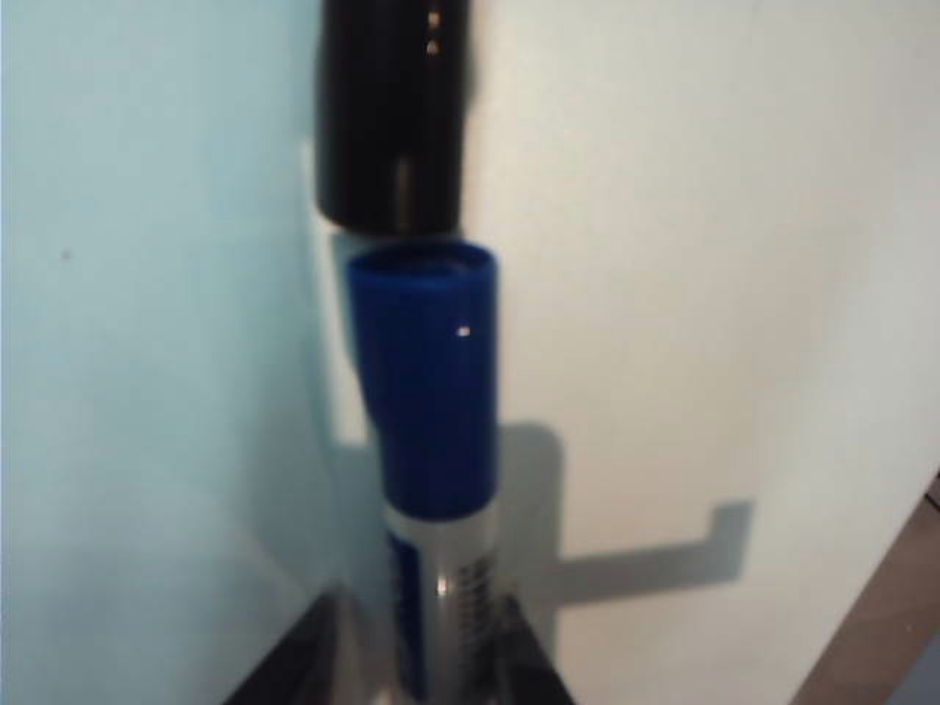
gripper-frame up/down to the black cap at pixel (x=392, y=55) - Up 7.3 centimeters.
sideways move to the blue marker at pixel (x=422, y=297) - Right 0.3 centimeters.
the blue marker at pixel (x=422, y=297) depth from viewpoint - 7.3 centimeters.
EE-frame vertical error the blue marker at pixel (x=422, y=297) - Up 4.9 centimeters.
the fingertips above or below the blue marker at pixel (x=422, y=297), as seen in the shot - Below.
